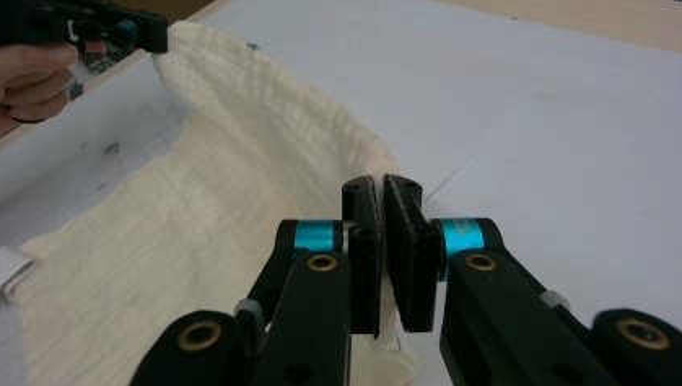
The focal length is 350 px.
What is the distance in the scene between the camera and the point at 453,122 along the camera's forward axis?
0.792 ft

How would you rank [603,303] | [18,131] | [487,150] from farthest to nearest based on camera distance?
1. [18,131]
2. [487,150]
3. [603,303]

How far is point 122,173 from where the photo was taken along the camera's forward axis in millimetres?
327

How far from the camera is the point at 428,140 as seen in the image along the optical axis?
0.24 meters

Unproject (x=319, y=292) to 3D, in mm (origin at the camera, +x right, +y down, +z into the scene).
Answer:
(-4, 17, 62)

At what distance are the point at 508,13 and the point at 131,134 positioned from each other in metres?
0.38

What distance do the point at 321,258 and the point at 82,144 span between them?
42.3 centimetres

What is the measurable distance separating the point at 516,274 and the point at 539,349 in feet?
0.06

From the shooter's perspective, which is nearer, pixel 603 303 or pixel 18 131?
pixel 603 303

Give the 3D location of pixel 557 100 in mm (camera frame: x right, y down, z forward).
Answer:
(140, -60, 228)

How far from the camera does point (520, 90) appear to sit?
24.2 centimetres

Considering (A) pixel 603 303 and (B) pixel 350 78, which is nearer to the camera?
(A) pixel 603 303

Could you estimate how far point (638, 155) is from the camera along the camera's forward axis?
190 millimetres

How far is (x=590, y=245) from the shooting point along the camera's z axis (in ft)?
0.56

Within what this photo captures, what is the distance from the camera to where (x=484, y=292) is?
6.2cm

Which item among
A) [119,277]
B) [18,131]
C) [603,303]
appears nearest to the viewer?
[603,303]

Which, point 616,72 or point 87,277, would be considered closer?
point 616,72

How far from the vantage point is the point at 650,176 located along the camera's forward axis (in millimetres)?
181

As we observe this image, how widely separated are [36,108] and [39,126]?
0.701 feet

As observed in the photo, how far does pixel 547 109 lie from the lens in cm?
22.5

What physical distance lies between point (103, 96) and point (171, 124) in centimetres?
16.8

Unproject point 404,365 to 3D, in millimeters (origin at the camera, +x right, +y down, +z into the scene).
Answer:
(29, 78, 159)

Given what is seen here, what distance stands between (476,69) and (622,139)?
0.360 ft
